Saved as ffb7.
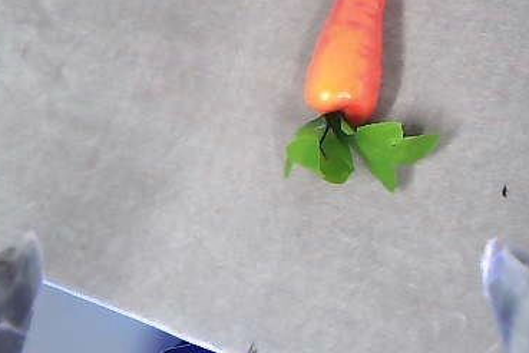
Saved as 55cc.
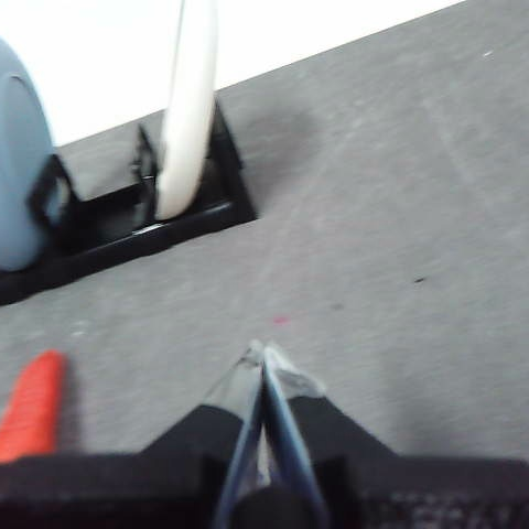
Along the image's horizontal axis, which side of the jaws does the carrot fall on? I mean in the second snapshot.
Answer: left
